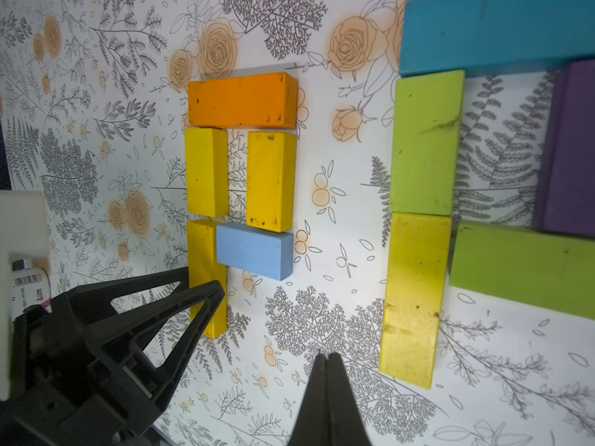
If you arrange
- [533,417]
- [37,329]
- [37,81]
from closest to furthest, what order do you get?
[533,417] → [37,329] → [37,81]

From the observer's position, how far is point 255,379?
0.22m

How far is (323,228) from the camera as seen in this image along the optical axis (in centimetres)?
16.5

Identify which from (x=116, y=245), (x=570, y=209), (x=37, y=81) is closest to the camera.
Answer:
(x=570, y=209)

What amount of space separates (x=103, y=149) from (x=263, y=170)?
228mm

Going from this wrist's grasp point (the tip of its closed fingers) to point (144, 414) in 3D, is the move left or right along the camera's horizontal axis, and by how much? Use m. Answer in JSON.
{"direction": "left", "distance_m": 0.100}

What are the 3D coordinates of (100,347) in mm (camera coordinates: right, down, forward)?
(-102, 61, 143)

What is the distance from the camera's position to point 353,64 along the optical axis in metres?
0.14

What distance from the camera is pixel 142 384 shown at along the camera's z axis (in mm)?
155

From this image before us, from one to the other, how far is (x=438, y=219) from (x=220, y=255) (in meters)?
0.15

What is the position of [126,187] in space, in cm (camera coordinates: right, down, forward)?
(-17.5, -3.4, 28.0)

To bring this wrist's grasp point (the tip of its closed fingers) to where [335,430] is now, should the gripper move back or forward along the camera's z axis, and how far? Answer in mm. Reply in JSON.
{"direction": "back", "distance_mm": 34}

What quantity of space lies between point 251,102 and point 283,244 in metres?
0.09

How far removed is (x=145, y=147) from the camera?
254 mm

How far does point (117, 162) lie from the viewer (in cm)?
28.2

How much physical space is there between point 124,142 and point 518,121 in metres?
0.32

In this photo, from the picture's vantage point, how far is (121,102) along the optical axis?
0.865 ft

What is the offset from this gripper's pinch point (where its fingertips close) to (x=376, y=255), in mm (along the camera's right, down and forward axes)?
(38, -33, 54)

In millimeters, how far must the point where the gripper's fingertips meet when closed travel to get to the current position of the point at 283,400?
140

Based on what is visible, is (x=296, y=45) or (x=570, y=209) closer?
(x=570, y=209)

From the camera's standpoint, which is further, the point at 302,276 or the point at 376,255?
the point at 302,276

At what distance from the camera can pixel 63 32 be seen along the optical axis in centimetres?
30.1

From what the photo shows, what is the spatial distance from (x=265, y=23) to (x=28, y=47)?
366mm

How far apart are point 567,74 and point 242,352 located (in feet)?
0.85

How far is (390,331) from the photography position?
0.14 meters

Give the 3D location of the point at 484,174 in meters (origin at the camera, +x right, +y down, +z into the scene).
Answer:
(0.092, -0.022, 0.113)

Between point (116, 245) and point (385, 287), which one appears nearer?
point (385, 287)
